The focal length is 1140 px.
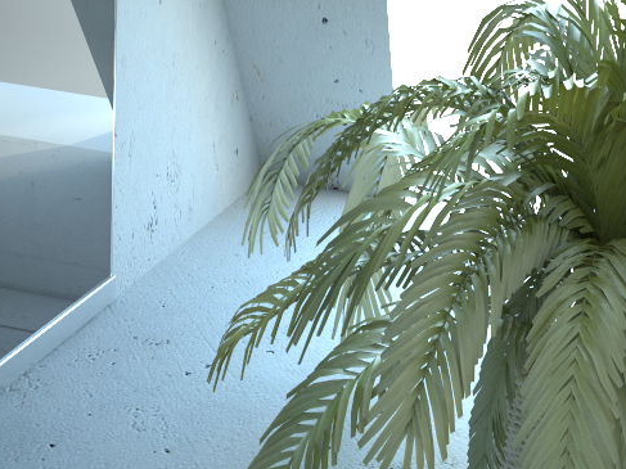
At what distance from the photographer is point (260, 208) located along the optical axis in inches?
79.8

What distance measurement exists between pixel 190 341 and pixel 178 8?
0.76m

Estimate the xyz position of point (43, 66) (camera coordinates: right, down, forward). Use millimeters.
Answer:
(-466, -293, 2046)

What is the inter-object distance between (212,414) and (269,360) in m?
0.25

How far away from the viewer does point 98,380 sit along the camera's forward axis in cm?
216

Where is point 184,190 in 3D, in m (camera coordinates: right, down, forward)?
(-0.31, -0.11, 2.81)

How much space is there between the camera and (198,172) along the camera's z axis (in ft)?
9.46

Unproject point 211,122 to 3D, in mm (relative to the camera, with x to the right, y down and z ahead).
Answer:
(-253, -281, 2914)

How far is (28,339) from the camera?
7.10 feet

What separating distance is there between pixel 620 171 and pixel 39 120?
3.47 feet

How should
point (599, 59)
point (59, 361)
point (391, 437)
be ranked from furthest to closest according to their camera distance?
1. point (59, 361)
2. point (599, 59)
3. point (391, 437)

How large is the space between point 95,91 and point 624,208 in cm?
112

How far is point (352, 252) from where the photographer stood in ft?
4.87

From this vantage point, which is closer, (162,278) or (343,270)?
(343,270)

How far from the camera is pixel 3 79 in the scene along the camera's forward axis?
6.33 ft

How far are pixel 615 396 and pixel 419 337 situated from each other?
0.77 feet

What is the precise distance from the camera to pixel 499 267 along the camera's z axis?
1.37m

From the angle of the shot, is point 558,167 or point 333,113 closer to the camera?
point 558,167

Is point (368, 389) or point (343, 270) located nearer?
point (368, 389)

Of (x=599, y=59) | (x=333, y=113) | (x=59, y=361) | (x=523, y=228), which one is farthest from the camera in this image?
(x=59, y=361)

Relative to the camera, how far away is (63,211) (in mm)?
2217

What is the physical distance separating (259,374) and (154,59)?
74 cm

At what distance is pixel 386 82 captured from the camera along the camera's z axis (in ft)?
9.57
